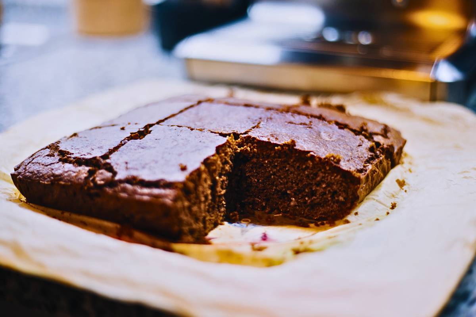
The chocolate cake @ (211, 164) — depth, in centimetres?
42.2 cm
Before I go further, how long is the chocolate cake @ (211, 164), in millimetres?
260 mm
